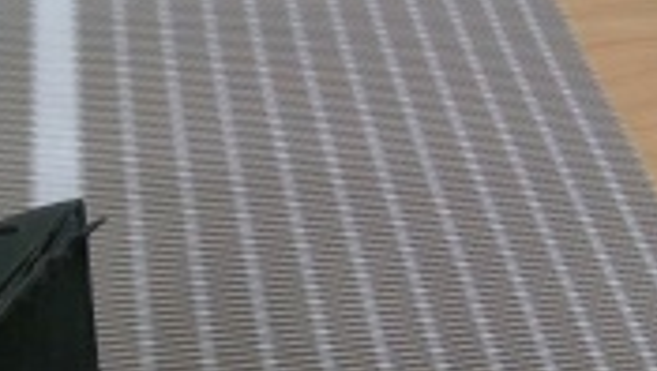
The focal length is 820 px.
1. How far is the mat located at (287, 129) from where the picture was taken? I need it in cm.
approx. 21.4 cm
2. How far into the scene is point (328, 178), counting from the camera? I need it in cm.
approx. 20.6 cm
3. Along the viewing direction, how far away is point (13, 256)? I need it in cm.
approx. 8.3 cm
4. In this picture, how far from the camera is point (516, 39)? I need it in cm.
approx. 25.1 cm
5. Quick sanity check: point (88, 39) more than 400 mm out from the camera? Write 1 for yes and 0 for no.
0
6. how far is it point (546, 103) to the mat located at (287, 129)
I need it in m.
approx. 0.078 m
